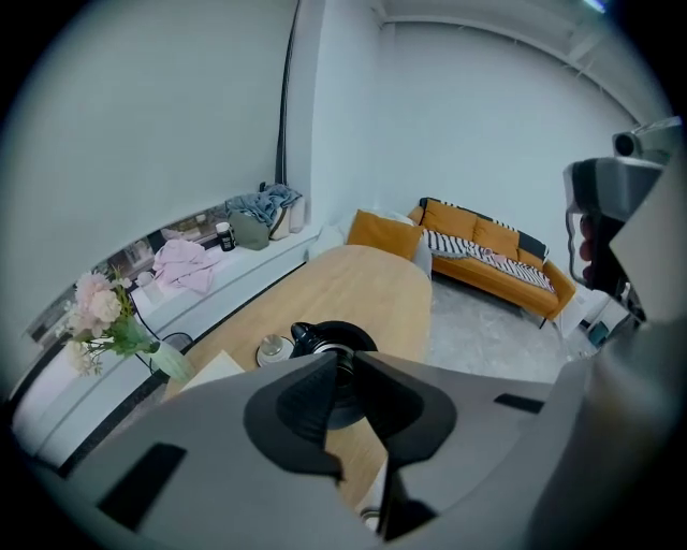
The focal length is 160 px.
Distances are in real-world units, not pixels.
The spot at pixel column 242, row 150 and the spot at pixel column 469, row 186 sit about 192.1 centimeters from each other.
Out of the spot at pixel column 246, row 349 and the spot at pixel column 364, row 255, closest to the camera is the spot at pixel column 246, row 349.
When the spot at pixel column 242, row 150 and the spot at pixel column 469, row 186 are compared by camera distance, the farther is the spot at pixel column 469, row 186.
Seen from the camera, the spot at pixel column 422, row 244 lies at a depth of 99.5 centimeters.
Of the spot at pixel column 228, row 367 and the spot at pixel column 459, row 306, the camera is closer to the spot at pixel column 228, row 367.
The Euclidean distance from the spot at pixel column 228, row 367 to the spot at pixel column 246, row 349 measures 11.8 centimeters.
The straight-line distance between the spot at pixel column 364, row 255 and the spot at pixel column 459, row 306 is 98.8 centimeters.
